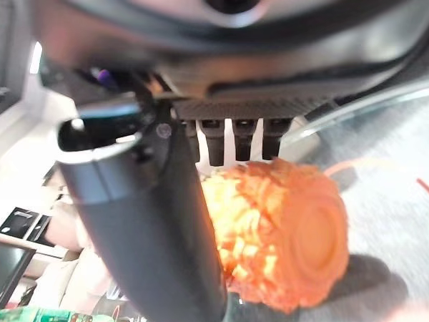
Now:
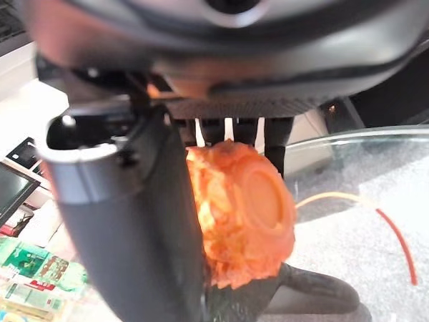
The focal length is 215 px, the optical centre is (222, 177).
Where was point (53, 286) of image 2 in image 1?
out of view
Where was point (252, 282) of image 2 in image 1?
hidden
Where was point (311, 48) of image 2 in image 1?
on the gripper
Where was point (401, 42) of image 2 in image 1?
on the gripper
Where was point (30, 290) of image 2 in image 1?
out of view
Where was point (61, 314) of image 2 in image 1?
out of view
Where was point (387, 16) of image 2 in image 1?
on the gripper
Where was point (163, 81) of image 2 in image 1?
on the gripper
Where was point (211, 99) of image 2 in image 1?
on the gripper
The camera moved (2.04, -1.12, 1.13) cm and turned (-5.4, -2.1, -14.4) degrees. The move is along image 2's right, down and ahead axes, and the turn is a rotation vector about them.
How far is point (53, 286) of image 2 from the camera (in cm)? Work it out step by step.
In image 1: out of view, so can't triangulate
Estimated depth: about 42.3 cm
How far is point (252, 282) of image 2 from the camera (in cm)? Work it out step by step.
In image 1: hidden, so can't triangulate
Estimated depth: about 12.7 cm
